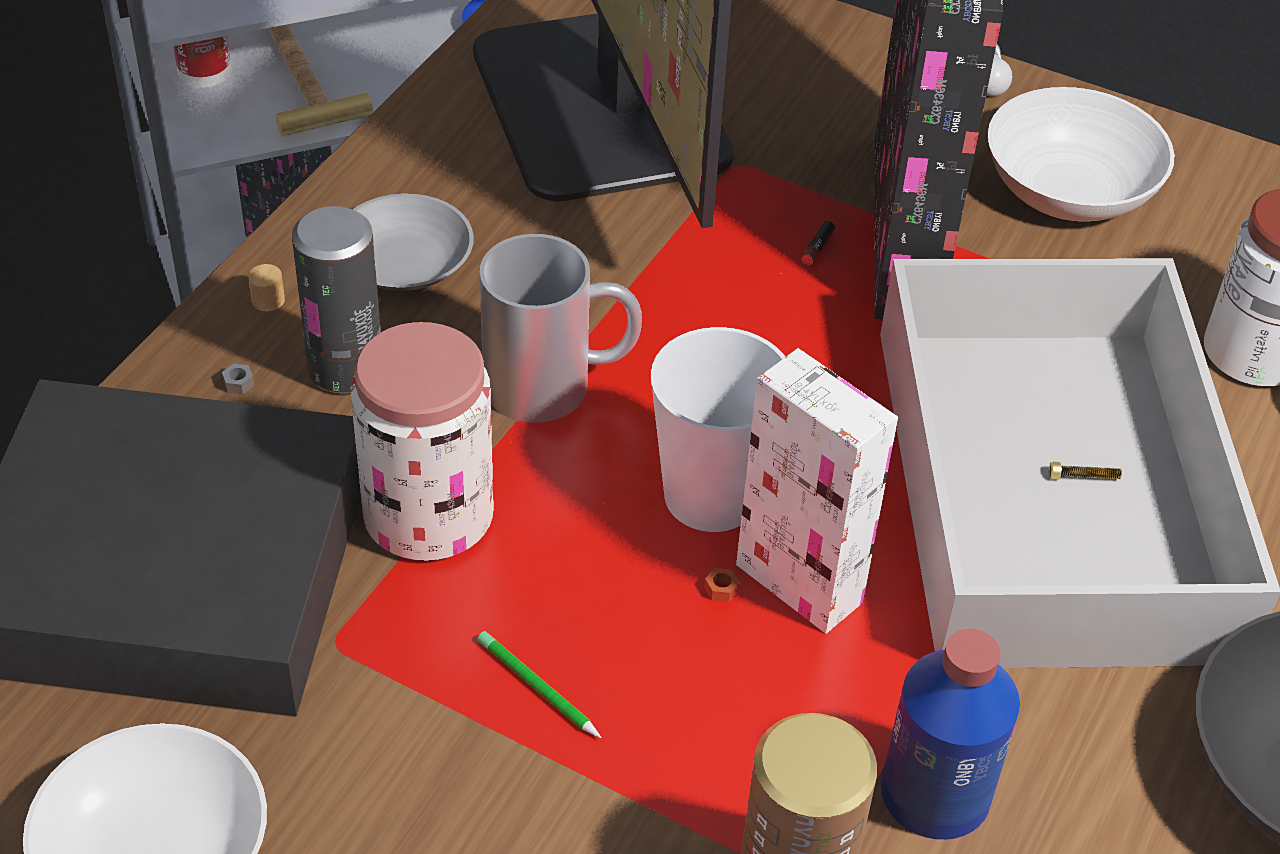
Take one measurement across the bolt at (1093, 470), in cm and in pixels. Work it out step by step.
True size ≈ 5.0 cm
Edge pixels: (1049, 470), (1121, 470)
Size in the image = 1121 - 1049 = 72 px
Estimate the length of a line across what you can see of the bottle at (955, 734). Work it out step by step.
True size ≈ 6.4 cm
Edge pixels: (895, 717), (1007, 749)
Size in the image = √((1007 - 895)² + (749 - 717)²) = 116 px
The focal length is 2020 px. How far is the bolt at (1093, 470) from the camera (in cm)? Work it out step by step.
Distance = focal length · true size / size in the image = 2020 · 5.0 / 72 = 140.3 cm
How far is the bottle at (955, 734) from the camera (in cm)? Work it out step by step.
Distance = focal length · true size / size in the image = 2020 · 6.4 / 116 = 111.4 cm
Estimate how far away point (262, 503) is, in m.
1.271
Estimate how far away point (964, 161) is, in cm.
137.2
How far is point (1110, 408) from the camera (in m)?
1.428
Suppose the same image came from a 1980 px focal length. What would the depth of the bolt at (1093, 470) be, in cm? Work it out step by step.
Distance = focal length · true size / size in the image = 1980 · 5.0 / 72 = 137.5 cm
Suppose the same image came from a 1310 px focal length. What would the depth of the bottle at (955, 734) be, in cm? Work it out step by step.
Distance = focal length · true size / size in the image = 1310 · 6.4 / 116 = 72.3 cm
